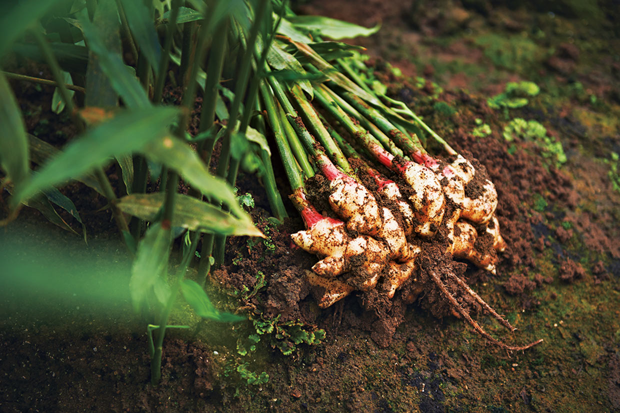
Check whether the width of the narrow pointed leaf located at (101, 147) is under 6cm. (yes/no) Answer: Yes
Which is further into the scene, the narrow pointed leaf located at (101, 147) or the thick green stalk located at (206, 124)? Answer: The thick green stalk is deeper.
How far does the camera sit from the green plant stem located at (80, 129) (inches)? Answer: About 23.5in from the camera.
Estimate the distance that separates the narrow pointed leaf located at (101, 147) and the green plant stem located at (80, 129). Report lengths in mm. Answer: About 142mm.
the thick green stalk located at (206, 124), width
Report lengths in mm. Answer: About 12mm, judging by the image.
